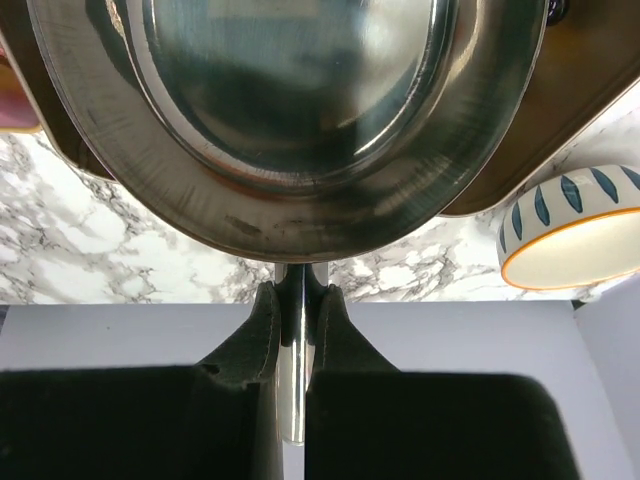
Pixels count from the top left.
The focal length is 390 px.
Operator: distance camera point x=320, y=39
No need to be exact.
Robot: 12 cm
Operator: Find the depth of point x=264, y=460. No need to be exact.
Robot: 6 cm
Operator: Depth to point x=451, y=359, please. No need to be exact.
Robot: 50 cm
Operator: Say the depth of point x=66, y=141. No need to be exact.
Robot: 14 cm
